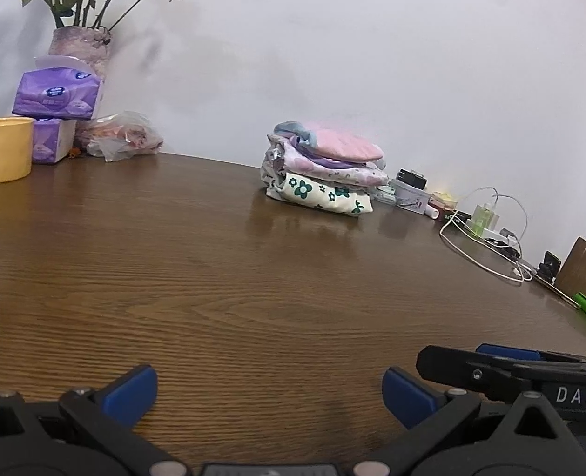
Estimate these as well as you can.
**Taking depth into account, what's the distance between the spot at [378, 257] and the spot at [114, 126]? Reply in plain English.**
Measured in 3D, the distance from the spot at [378, 257] to the spot at [114, 126] is 48.9 cm.

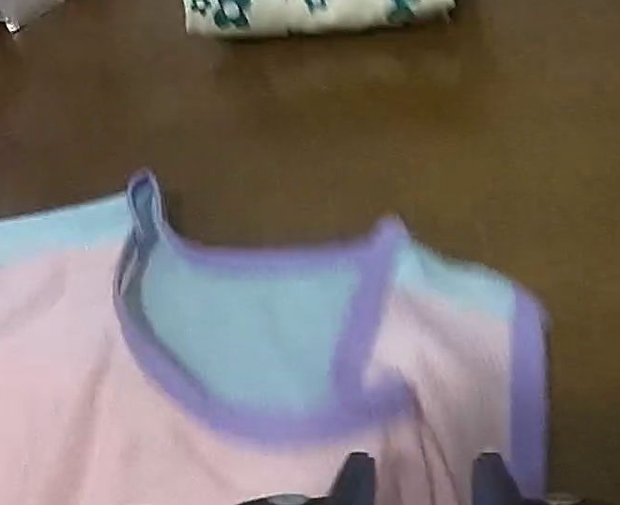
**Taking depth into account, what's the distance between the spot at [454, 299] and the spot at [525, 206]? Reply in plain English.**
Measured in 3D, the distance from the spot at [454, 299] to the spot at [525, 206] is 6.8 cm.

